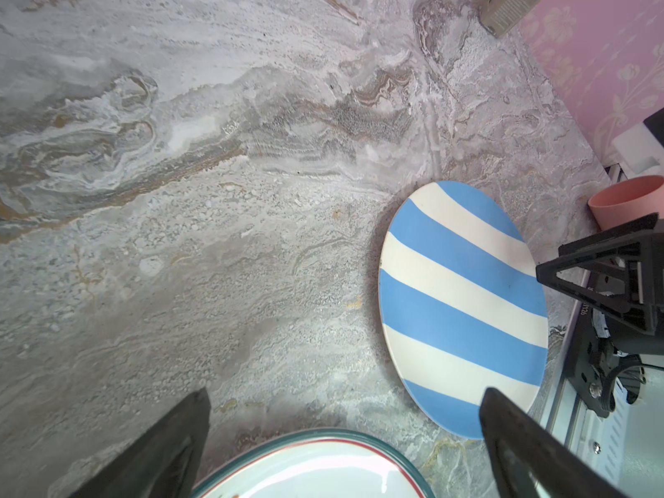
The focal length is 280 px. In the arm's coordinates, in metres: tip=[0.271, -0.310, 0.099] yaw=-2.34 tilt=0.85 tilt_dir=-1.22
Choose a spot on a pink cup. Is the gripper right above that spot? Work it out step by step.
Pink cup: at (626, 206)
Going straight down, the gripper lands at: (277, 372)
Error right in the image ≈ 0.416 m
Error up in the image ≈ 0.161 m
Image right, in the arm's axes = (cos(yaw), sin(yaw)) = (cos(-2.34), sin(-2.34)) = (-0.696, -0.718)
Image up, in the arm's axes = (-sin(yaw), cos(yaw)) = (0.718, -0.696)
Move = error right × image right + error up × image up = 0.416 × (-0.696, -0.718) + 0.161 × (0.718, -0.696) = (-0.174, -0.411) m
New position = tip + move = (0.271, -0.310) + (-0.174, -0.411) = (0.097, -0.721) m
Distance to move = √((-0.174)² + (-0.411)²) = 0.446 m
Lined up (within 0.02 m)? 0.446 ≥ 0.02, so no
